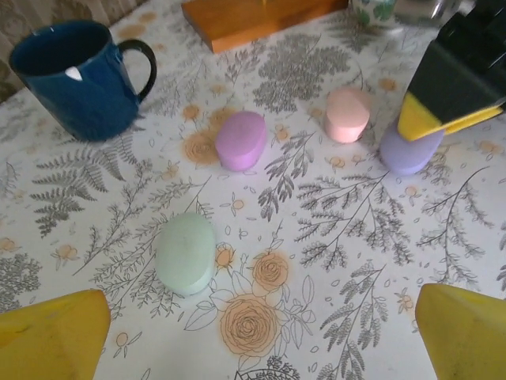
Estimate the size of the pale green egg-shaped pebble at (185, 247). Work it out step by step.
Physical span ≈ 6.0 cm
Edge pixels: (183, 295), (187, 213)
Span in pixels = √((187 − 183)² + (295 − 213)²) = 82 px
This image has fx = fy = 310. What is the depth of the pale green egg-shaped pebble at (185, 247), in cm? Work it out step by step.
Distance = focal length × physical span ÷ span in pixels = 310 × 6.0 ÷ 82 = 22.7 cm
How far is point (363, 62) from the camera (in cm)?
36.8
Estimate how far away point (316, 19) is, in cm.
42.9
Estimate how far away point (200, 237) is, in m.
0.23
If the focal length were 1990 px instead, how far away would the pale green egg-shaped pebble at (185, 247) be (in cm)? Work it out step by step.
Distance = focal length × physical span ÷ span in pixels = 1990 × 6.0 ÷ 82 = 145.6 cm
